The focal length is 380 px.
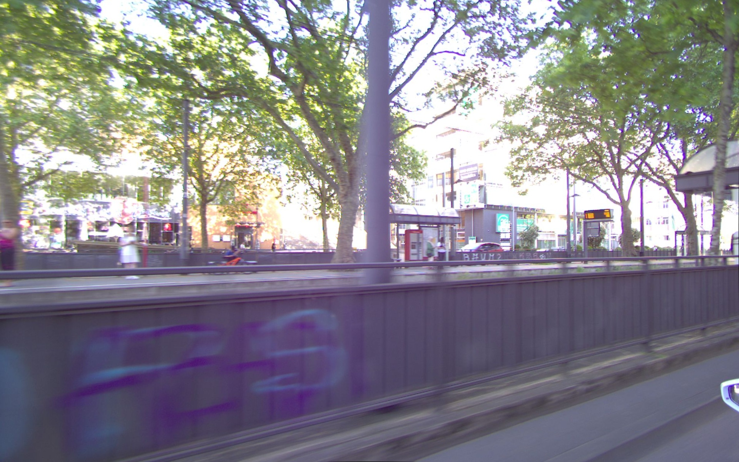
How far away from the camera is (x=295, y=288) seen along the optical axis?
11.9 meters

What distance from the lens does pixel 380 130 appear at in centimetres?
258

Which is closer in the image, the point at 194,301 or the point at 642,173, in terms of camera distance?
the point at 194,301

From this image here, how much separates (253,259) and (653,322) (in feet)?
46.2

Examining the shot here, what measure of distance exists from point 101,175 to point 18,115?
8745 mm

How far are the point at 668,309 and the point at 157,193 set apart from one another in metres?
38.1

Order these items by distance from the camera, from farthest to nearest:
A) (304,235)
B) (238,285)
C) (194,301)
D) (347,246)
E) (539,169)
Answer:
1. (304,235)
2. (539,169)
3. (347,246)
4. (238,285)
5. (194,301)

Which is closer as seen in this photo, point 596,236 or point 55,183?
point 55,183

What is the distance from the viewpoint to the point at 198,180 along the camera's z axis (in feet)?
101

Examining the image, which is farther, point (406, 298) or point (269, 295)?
point (269, 295)

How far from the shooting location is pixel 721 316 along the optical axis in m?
5.07

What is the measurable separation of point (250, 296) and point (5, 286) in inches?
233

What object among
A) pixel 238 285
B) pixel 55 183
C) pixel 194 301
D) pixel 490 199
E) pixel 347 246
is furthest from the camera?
pixel 490 199

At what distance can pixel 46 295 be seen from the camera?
8.96 meters

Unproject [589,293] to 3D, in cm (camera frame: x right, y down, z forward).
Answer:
(204, 54, 357)

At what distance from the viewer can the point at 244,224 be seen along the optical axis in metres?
51.0

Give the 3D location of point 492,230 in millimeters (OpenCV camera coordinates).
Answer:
(17491, -553, 55274)

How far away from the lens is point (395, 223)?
2.52m

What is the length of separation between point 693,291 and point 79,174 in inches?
1636

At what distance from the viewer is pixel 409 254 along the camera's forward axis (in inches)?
781

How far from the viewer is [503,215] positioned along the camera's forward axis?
56.0m

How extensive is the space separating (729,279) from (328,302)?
732 cm

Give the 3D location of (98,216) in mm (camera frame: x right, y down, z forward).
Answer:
(-35544, -2085, 49136)
